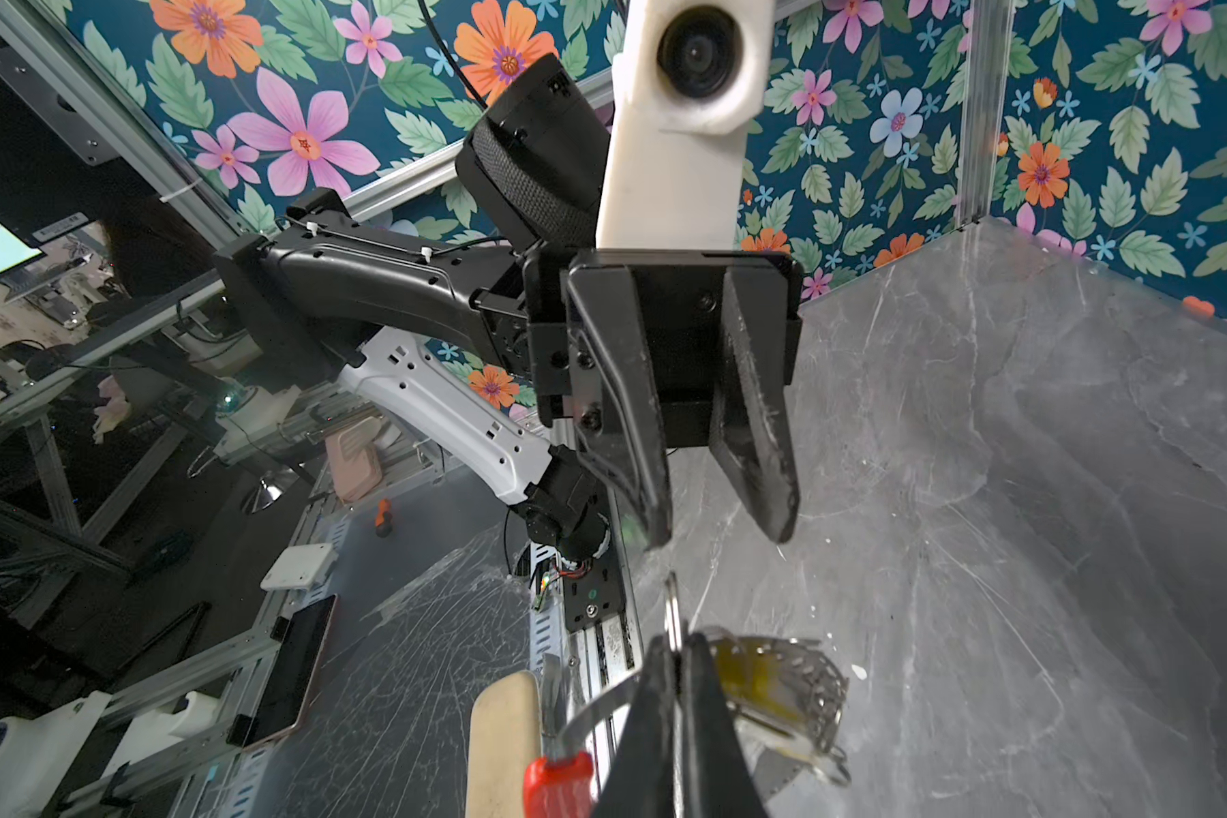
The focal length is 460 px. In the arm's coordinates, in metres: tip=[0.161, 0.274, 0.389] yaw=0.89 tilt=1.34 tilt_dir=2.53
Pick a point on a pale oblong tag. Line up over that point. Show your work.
Pale oblong tag: pixel (503, 744)
Spot straight below the gripper: below the image
Gap right in the image ≈ -0.268 m
Gap up in the image ≈ 0.088 m
Image right, in the arm's axes = (cos(yaw), sin(yaw)) = (cos(0.89), sin(0.89)) = (0.629, 0.777)
Image up, in the arm's axes = (-sin(yaw), cos(yaw)) = (-0.777, 0.629)
Move = gap right × image right + gap up × image up = -0.268 × (0.629, 0.777) + 0.088 × (-0.777, 0.629) = (-0.237, -0.153) m
Goal = tip + move = (0.161, 0.274) + (-0.237, -0.153) = (-0.076, 0.121) m
Length of the move = √((-0.237)² + (-0.153)²) = 0.282 m
Already lined up (within 0.02 m)? 0.282 ≥ 0.02, so no
